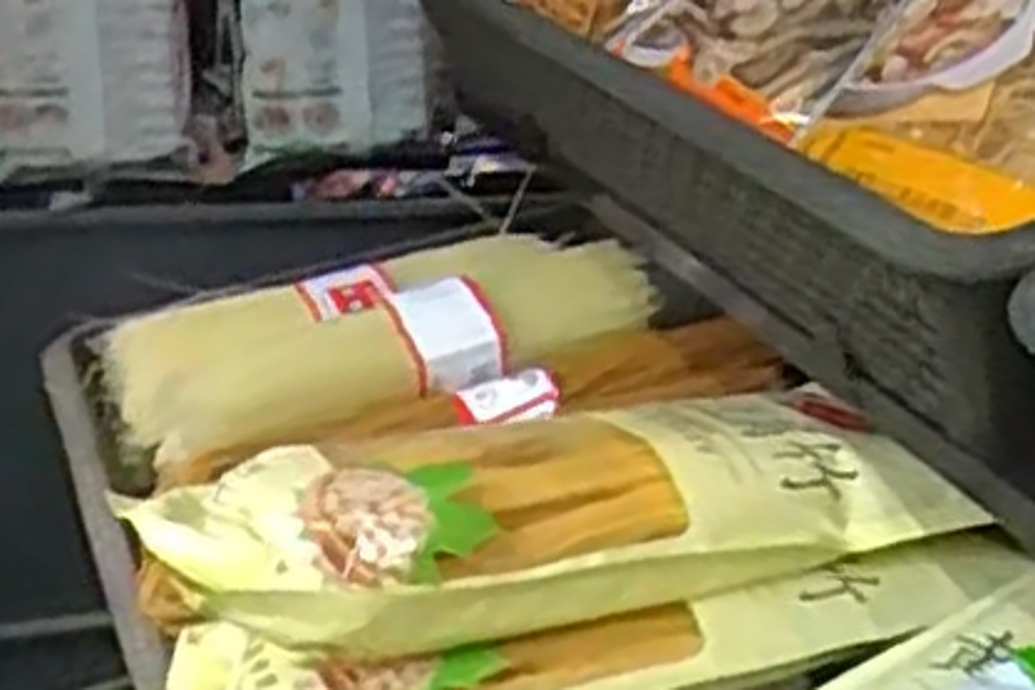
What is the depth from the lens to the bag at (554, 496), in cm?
63.6
